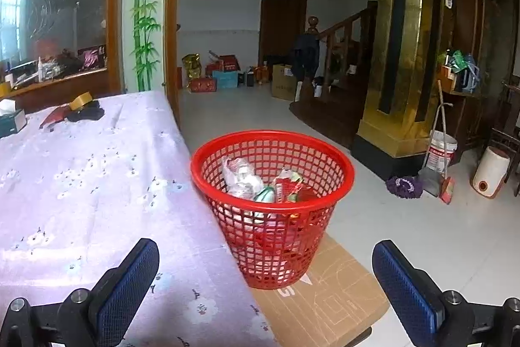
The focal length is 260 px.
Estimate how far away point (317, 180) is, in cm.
40.3
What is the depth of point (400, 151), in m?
1.76
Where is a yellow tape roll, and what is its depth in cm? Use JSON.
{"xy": [84, 98], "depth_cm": 61.0}
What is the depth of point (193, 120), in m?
2.79
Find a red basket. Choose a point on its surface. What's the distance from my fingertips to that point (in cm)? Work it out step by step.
Where the fingertips would meet: pixel (267, 237), depth ≈ 12.9 cm
Red basket: pixel (274, 240), depth ≈ 29.1 cm
Ahead = object depth - fingertip depth = 29.1 - 12.9 = 16.2 cm
Right of the fingertips ≈ 0.9 cm
Down from the fingertips ≈ 5.0 cm
Straight-line distance = √(ahead² + right² + down²) = √(16.2² + 0.9² + 5.0²) = 17.0 cm
